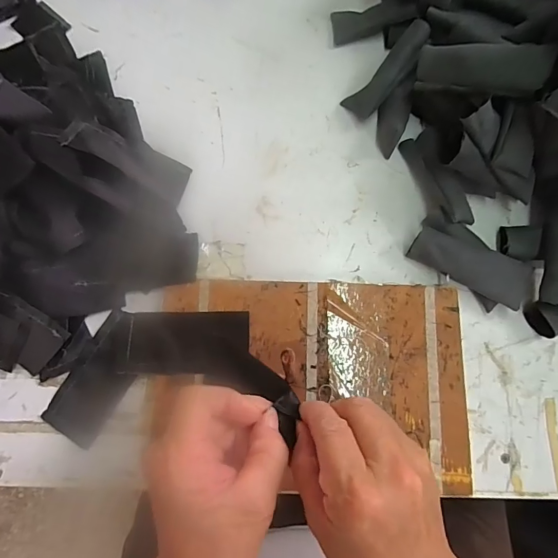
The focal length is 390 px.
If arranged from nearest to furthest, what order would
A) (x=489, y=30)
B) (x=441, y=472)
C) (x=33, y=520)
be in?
(x=441, y=472)
(x=489, y=30)
(x=33, y=520)

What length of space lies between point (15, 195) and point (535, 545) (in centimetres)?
103.3

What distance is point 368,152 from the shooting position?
1.362 feet

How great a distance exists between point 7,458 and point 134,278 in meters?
0.189

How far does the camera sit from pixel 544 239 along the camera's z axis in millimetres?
360

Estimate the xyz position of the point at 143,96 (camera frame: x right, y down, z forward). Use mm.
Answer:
(-148, -199, 431)

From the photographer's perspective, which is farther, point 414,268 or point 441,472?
point 414,268

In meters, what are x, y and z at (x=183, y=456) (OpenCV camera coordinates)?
(-0.045, 0.084, 0.185)

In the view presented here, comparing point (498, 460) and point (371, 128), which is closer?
point (498, 460)

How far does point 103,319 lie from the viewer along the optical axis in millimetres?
370

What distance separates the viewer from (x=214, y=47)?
0.452 metres

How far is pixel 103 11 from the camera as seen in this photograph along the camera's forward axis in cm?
46.5

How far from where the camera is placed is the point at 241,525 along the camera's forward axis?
0.189 m

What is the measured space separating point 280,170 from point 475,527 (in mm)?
398

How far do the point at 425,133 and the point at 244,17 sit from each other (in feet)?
0.845

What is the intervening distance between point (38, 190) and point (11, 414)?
20.0 centimetres

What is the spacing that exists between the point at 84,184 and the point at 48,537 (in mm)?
1058

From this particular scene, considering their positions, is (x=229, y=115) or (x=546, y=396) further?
(x=229, y=115)

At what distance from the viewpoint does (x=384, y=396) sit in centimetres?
34.0

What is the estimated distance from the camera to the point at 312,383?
34.5 cm

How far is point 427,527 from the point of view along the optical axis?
18.7cm

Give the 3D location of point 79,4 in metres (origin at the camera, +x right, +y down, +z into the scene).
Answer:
(-0.236, -0.325, 0.466)

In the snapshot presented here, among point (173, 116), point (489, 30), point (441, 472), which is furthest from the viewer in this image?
point (173, 116)
